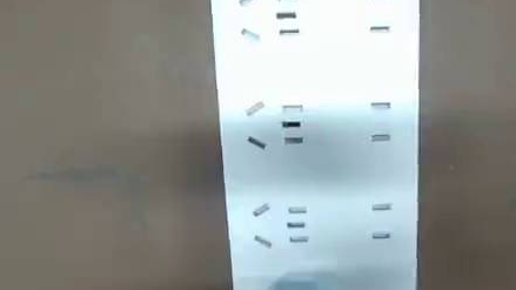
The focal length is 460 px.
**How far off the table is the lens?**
20.4 cm

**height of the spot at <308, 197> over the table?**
2.2 cm

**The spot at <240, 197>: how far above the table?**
2.1 cm

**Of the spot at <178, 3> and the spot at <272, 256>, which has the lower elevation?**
the spot at <178, 3>

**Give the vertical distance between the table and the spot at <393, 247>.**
2.3 cm

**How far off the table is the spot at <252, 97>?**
2.2 cm

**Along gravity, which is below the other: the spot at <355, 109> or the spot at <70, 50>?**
the spot at <70, 50>

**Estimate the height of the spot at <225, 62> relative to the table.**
2.1 cm

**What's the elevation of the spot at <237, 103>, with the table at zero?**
2.1 cm

